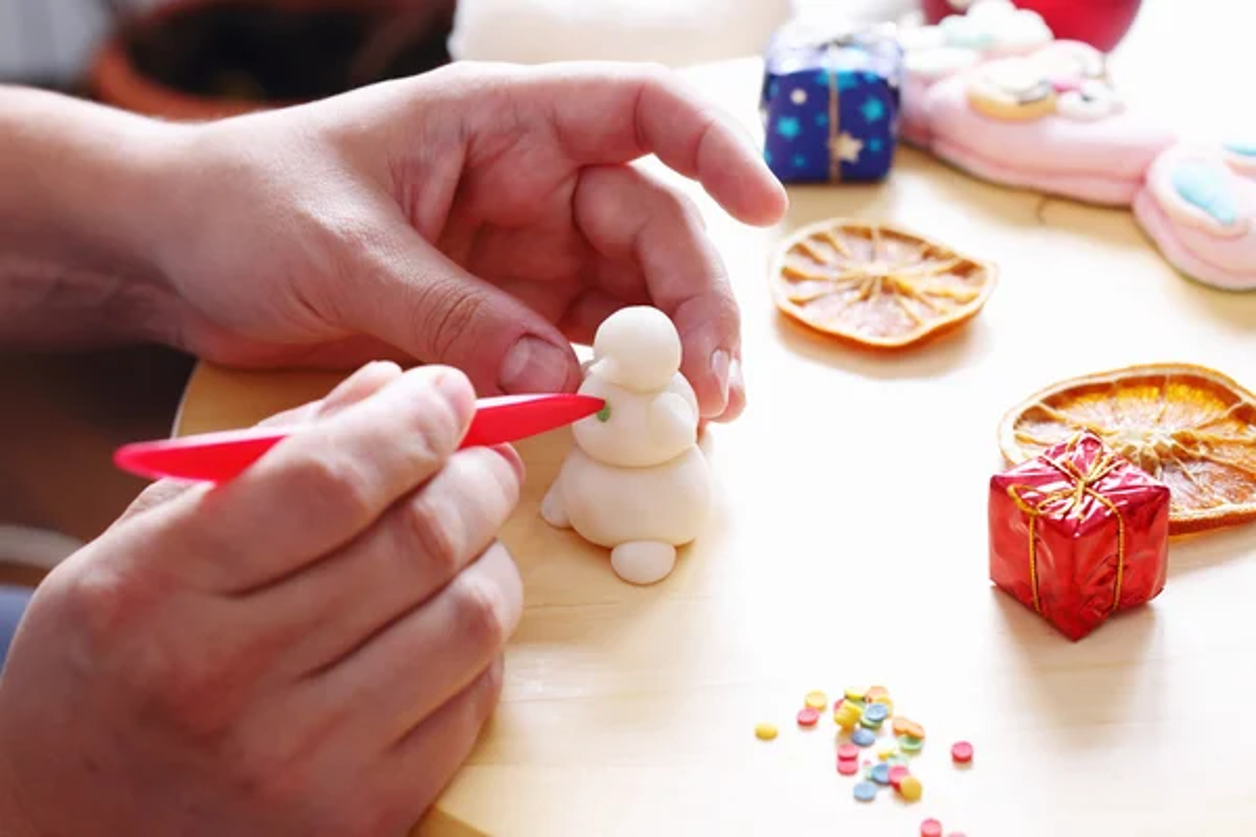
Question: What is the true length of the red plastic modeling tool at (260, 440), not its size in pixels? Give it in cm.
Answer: Estimated 10.2 centimetres.

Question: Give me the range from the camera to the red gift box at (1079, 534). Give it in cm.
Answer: 48.2 centimetres.

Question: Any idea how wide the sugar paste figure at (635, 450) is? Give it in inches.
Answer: Roughly 1.2 inches.

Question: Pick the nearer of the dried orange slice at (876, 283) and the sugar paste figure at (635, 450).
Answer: The sugar paste figure is nearer.

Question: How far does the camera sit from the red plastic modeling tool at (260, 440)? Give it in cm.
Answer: Around 44.9 centimetres.

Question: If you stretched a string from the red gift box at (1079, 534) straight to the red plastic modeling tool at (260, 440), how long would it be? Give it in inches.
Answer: The distance is about 7.2 inches.

